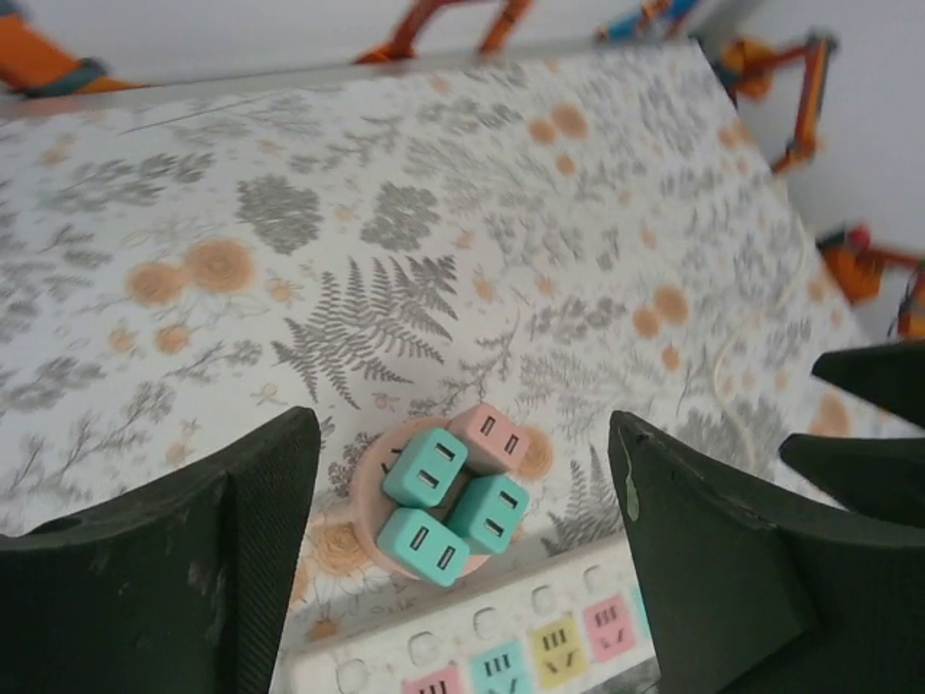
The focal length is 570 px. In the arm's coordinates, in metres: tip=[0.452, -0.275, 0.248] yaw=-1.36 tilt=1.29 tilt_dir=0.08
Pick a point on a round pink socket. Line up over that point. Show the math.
Round pink socket: at (370, 506)
Going straight down, the gripper lands at: (312, 510)
Gap right in the picture ≈ 0.029 m
Gap up in the picture ≈ 0.001 m
Picture right, in the arm's axes = (cos(yaw), sin(yaw)) = (cos(-1.36), sin(-1.36)) = (0.209, -0.978)
Picture up, in the arm's axes = (-sin(yaw), cos(yaw)) = (0.978, 0.209)
Move = gap right × picture right + gap up × picture up = 0.029 × (0.209, -0.978) + 0.001 × (0.978, 0.209) = (0.007, -0.028) m
Target = tip + move = (0.452, -0.275) + (0.007, -0.028) = (0.459, -0.303) m
Length of the move = √(0.007² + (-0.028)²) = 0.029 m
Lined up before moving (within 0.02 m)? 0.029 ≥ 0.02, so no
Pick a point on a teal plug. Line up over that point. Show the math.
Teal plug: at (412, 538)
Going straight down, the gripper lands at: (312, 510)
Gap right in the picture ≈ 0.042 m
Gap up in the picture ≈ -0.019 m
Picture right, in the arm's axes = (cos(yaw), sin(yaw)) = (cos(-1.36), sin(-1.36)) = (0.209, -0.978)
Picture up, in the arm's axes = (-sin(yaw), cos(yaw)) = (0.978, 0.209)
Move = gap right × picture right + gap up × picture up = 0.042 × (0.209, -0.978) + (-0.019) × (0.978, 0.209) = (-0.010, -0.045) m
Target = tip + move = (0.452, -0.275) + (-0.010, -0.045) = (0.442, -0.320) m
Length of the move = √((-0.010)² + (-0.045)²) = 0.046 m
Lined up before moving (within 0.02 m)? 0.046 ≥ 0.02, so no
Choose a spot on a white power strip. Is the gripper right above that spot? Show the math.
White power strip: at (560, 628)
Going straight down, the gripper lands at: (312, 510)
Gap right in the picture ≈ 0.157 m
Gap up in the picture ≈ -0.067 m
Picture right, in the arm's axes = (cos(yaw), sin(yaw)) = (cos(-1.36), sin(-1.36)) = (0.209, -0.978)
Picture up, in the arm's axes = (-sin(yaw), cos(yaw)) = (0.978, 0.209)
Move = gap right × picture right + gap up × picture up = 0.157 × (0.209, -0.978) + (-0.067) × (0.978, 0.209) = (-0.033, -0.168) m
Target = tip + move = (0.452, -0.275) + (-0.033, -0.168) = (0.419, -0.443) m
Length of the move = √((-0.033)² + (-0.168)²) = 0.171 m
Lined up (within 0.02 m)? 0.171 ≥ 0.02, so no
